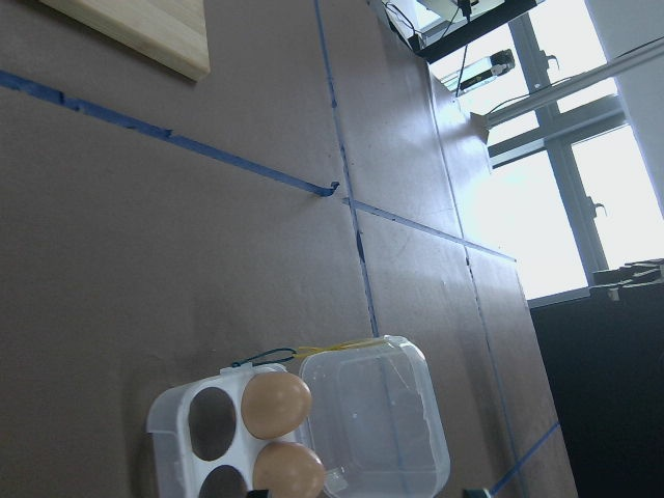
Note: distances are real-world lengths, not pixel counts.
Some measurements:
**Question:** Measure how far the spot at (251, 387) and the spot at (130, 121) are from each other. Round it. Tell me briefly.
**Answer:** About 21 cm.

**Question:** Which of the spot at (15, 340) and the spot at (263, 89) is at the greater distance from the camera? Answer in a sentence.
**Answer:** I think the spot at (263, 89).

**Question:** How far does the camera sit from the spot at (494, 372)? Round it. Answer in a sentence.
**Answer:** It's roughly 86 cm from the lens.

